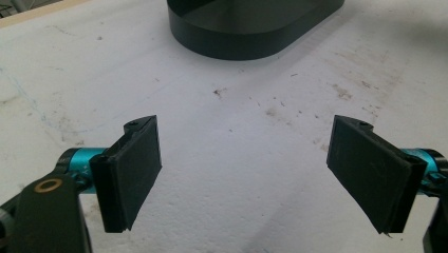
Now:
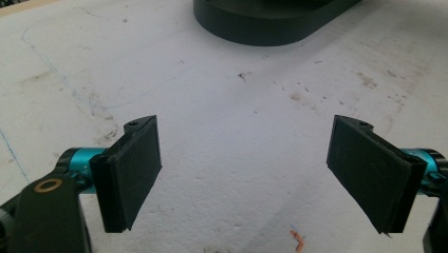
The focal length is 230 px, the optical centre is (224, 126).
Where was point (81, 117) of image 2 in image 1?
[51, 143]
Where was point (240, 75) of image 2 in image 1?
[215, 92]
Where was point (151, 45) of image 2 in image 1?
[126, 64]
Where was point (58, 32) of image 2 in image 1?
[29, 52]
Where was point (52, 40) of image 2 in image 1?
[22, 61]
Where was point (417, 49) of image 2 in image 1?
[390, 58]
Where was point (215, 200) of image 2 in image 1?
[187, 227]
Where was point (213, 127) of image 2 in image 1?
[188, 148]
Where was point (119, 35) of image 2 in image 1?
[93, 54]
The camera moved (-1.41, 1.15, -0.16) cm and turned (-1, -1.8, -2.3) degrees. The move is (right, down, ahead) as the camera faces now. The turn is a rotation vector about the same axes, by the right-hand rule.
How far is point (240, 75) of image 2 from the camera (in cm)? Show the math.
Same point in image 1: (215, 92)
Lens distortion: small
Corrected for the turn = (215, 92) rotated by (1, 1.8, 2.3) degrees = (224, 88)
Parallax in x = 224 - 240 = -16 px
Pixels from centre = 224 - 224 = 0 px
Depth = (focal length * move right - pixels from centre * move ahead) / parallax = (230 * (-1.41) - 0 * (-0.16)) / (-16) = (-324.3 - 0) / (-16) = -324.3 / (-16) = 20.3 cm
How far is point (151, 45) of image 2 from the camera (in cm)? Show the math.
Same point in image 1: (126, 64)
Lens distortion: small
Corrected for the turn = (126, 64) rotated by (1, 1.8, 2.3) degrees = (137, 57)
Parallax in x = 137 - 151 = -14 px
Pixels from centre = 137 - 224 = -87 px
Depth = (focal length * move right - pixels from centre * move ahead) / parallax = (230 * (-1.41) - (-87) * (-0.16)) / (-14) = (-324.3 - 13.92) / (-14) = -338.22 / (-14) = 24.2 cm
